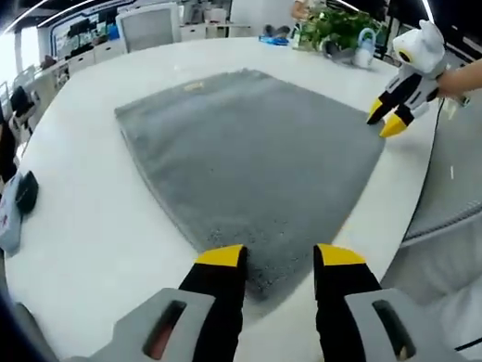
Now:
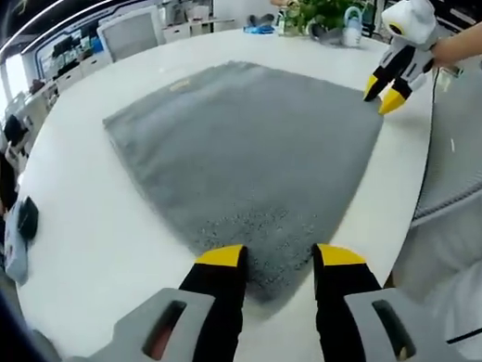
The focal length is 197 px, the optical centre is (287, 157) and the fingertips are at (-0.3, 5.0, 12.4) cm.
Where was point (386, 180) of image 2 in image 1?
[381, 200]
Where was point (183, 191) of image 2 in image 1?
[191, 190]
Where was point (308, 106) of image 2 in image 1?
[315, 122]
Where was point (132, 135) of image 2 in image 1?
[143, 128]
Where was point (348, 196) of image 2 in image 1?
[345, 211]
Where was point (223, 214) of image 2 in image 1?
[228, 215]
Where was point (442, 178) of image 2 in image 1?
[436, 203]
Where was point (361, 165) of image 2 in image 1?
[360, 183]
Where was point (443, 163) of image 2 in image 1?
[439, 189]
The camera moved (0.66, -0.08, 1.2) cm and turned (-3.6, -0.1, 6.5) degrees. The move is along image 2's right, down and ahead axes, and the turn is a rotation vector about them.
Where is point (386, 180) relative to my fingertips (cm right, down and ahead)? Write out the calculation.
Match in image 1: (381, 200)
Lens distortion: too large to triangulate
Depth by eye ≈ 18.6 cm
Right of the camera ≈ 10.3 cm
Down from the camera ≈ 2.4 cm
From the fingertips = (right, down, depth) - fingertips = (10.3, 2.4, 18.6) - (-0.3, 5.0, 12.4) = (10.6, -2.6, 6.2) cm
Between the fingers? no
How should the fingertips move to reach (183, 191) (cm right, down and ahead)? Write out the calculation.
Match in image 1: (191, 190)
Lens distortion: too large to triangulate
Depth by eye ≈ 15.0 cm
Right of the camera ≈ -8.8 cm
Down from the camera ≈ 3.0 cm
From the fingertips = (right, down, depth) - fingertips = (-8.8, 3.0, 15.0) - (-0.3, 5.0, 12.4) = (-8.5, -2.0, 2.6) cm
Between the fingers? no
